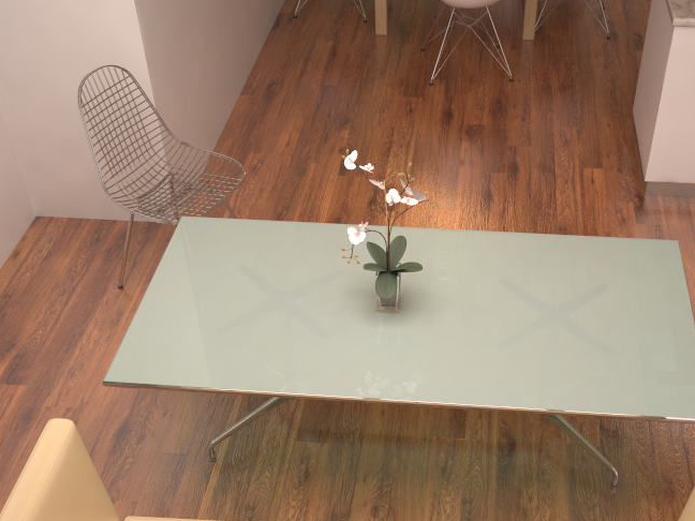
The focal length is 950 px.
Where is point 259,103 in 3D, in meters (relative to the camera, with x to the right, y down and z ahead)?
(-0.51, -0.90, 5.70)

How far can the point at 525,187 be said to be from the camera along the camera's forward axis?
15.9 ft

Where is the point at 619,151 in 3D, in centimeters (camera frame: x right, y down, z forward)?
(145, -58, 511)

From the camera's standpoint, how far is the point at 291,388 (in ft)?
9.52

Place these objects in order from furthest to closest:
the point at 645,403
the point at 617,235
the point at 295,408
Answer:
the point at 617,235
the point at 295,408
the point at 645,403

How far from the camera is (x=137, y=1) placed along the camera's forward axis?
4.14 metres

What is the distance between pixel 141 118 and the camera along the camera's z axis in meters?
4.40

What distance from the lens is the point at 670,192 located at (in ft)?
15.5

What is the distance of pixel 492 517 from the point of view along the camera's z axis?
314cm

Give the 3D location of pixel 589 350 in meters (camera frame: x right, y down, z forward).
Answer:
(0.77, 0.28, 2.99)

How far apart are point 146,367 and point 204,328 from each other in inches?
9.6

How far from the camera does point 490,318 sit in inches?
123

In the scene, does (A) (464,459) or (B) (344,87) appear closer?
(A) (464,459)

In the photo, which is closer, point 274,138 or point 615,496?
point 615,496

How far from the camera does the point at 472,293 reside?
3.25 m

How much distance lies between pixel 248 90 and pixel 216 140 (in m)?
0.63

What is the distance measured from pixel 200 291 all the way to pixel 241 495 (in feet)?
2.40

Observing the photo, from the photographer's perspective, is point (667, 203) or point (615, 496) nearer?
point (615, 496)

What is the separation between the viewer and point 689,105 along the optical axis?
4.44 metres

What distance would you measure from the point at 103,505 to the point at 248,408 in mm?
1078

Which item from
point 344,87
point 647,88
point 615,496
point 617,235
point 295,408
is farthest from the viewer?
point 344,87

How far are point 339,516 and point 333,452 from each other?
300 millimetres

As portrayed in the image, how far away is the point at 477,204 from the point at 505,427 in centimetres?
154
